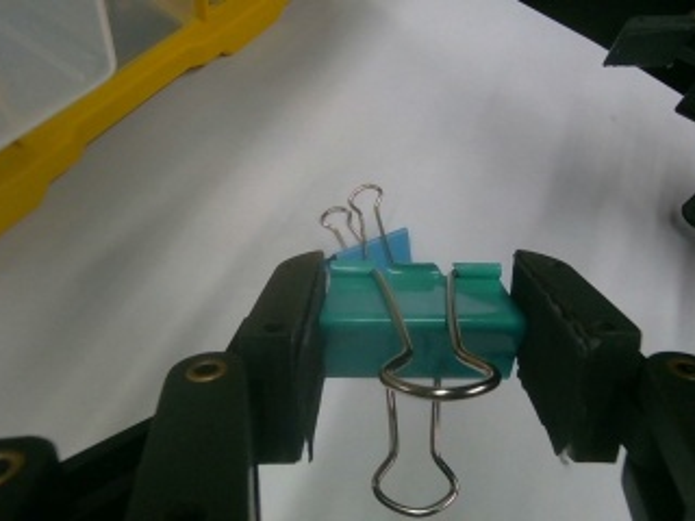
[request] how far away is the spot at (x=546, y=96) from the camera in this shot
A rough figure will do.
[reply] 35 cm.
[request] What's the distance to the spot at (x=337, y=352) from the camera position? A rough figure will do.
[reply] 9 cm.
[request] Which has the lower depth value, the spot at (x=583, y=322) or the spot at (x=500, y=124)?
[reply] The spot at (x=583, y=322).
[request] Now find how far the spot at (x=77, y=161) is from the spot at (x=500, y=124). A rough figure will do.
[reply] 26 cm.
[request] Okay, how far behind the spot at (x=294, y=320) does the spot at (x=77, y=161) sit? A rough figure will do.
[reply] 16 cm.
